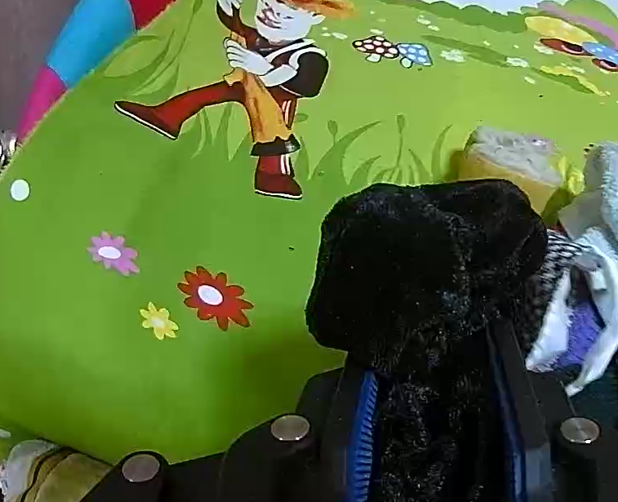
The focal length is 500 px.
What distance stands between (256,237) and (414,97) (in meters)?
0.166

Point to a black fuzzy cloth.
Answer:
(432, 282)

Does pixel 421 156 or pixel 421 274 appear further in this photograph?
pixel 421 156

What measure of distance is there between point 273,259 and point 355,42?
21.8 cm

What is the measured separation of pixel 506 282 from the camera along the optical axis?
0.106 metres

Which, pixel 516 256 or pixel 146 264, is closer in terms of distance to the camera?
pixel 516 256

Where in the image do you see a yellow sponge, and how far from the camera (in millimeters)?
(513, 159), 246 millimeters

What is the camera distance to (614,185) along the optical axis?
0.205 m

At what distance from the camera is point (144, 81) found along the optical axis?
0.276 metres

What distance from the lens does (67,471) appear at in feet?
0.621

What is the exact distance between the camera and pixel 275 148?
29.9 centimetres

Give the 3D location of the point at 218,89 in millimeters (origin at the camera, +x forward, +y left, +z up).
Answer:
(319, 63, 104)

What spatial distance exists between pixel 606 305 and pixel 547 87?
0.895ft

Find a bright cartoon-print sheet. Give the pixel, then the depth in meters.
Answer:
[179, 143], 0.276 meters

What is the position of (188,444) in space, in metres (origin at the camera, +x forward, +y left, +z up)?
(0.192, 0.052, -0.078)

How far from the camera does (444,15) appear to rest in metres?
0.433

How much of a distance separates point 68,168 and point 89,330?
79 millimetres

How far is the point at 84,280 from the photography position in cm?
20.5

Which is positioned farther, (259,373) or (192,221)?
(192,221)

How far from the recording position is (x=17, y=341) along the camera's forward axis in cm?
18.9
